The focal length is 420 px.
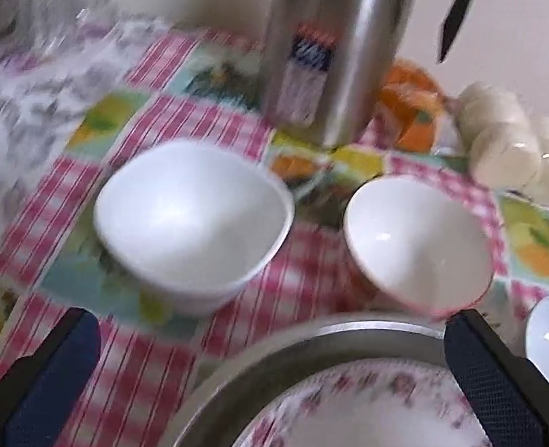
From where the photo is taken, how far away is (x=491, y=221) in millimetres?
377

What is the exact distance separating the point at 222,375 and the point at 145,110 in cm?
28.3

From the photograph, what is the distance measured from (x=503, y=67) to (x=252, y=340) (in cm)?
50.4

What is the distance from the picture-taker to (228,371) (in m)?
0.189

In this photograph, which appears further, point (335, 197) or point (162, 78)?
point (162, 78)

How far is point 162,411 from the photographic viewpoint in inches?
8.83

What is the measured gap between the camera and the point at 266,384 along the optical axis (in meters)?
0.190

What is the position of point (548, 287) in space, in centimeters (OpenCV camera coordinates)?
(26.4, 6.7, 33.8)

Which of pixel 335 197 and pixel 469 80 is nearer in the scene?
pixel 335 197

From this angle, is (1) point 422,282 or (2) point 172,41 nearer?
(1) point 422,282

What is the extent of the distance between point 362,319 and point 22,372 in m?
0.178

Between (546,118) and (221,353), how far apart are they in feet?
1.422

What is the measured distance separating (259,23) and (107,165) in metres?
0.316

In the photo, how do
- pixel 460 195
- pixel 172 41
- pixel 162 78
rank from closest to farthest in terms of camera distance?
pixel 460 195
pixel 162 78
pixel 172 41

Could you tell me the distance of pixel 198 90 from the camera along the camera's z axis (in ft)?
1.386

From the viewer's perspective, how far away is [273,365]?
197 millimetres

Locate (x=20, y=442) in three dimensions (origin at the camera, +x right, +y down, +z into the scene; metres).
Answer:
(-0.050, 0.045, 0.063)

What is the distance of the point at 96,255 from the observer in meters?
0.278

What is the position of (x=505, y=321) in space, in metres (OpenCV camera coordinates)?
(0.195, 0.085, 0.308)

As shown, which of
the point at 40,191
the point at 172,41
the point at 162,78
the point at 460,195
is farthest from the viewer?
the point at 172,41

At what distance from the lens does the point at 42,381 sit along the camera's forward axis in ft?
0.248

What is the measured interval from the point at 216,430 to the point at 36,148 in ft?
0.961

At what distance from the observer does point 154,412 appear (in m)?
0.222
